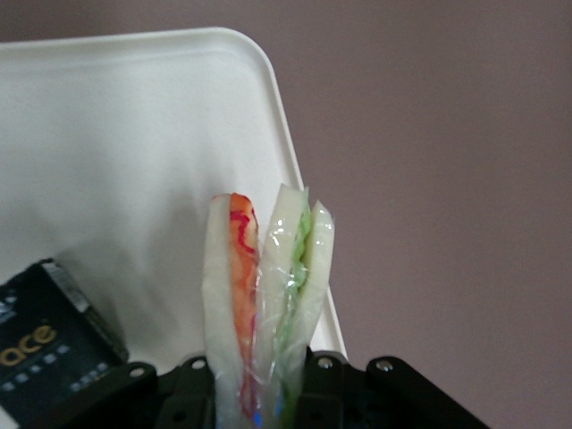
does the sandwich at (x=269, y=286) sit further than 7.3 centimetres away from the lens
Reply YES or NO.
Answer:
YES.
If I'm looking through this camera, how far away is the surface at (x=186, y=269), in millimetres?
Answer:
Roughly 227 millimetres.
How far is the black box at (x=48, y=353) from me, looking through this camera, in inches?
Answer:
Roughly 6.8 inches.
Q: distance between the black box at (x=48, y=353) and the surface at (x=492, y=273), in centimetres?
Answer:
Roughly 35.0 centimetres.
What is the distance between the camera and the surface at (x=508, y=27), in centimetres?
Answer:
Roughly 34.4 centimetres.
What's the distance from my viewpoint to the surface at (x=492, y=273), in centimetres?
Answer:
Roughly 32.4 centimetres.
